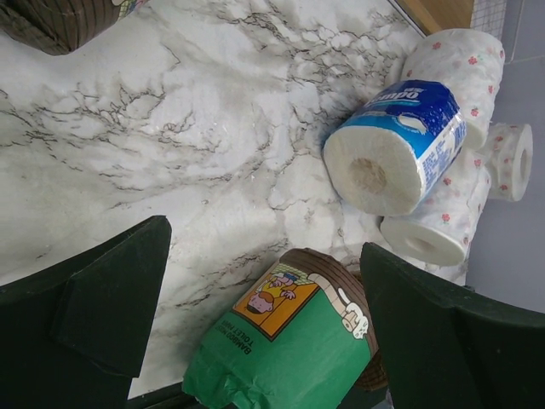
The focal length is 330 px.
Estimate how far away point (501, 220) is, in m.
0.708
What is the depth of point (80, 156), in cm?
20.4
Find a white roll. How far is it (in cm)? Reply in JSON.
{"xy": [464, 59], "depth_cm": 36.9}
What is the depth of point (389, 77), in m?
0.425
